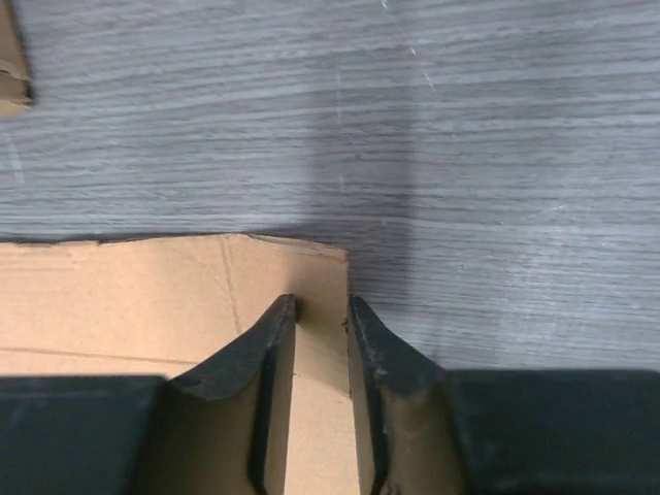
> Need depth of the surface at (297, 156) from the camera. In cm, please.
14 cm.
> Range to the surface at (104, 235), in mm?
176 mm.
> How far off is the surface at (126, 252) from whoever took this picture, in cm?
18 cm.
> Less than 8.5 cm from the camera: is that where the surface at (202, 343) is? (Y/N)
N.
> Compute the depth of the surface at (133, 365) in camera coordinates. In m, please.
0.20 m.
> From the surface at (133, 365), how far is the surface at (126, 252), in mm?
59 mm.
